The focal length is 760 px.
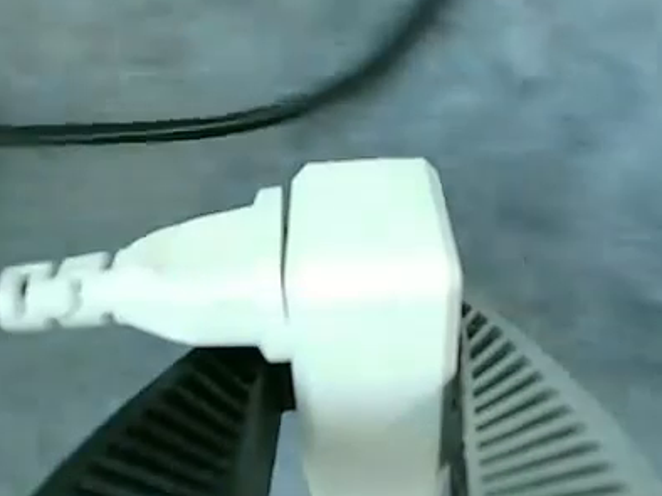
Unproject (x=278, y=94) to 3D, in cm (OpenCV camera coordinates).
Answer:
(-1.0, -2.8, 13.7)

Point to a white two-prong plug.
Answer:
(357,313)

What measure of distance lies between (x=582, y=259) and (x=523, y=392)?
0.139 feet

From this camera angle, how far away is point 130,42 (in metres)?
0.140

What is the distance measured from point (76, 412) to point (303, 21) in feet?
0.335

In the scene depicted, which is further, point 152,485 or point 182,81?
point 182,81

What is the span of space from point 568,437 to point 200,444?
0.046 m

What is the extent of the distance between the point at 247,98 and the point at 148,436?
0.066 metres

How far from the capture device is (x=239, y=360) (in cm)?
11.2

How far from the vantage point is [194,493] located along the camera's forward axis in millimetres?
90

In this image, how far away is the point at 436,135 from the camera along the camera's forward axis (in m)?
0.134

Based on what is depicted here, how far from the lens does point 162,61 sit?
14.0 centimetres

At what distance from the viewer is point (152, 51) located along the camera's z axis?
14.0 cm

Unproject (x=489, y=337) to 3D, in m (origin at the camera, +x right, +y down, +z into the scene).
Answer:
(0.024, 0.013, 0.113)

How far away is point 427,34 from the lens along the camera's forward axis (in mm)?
127

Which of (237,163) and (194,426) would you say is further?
(237,163)

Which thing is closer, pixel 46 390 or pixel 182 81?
pixel 182 81

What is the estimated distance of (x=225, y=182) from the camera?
0.146 metres
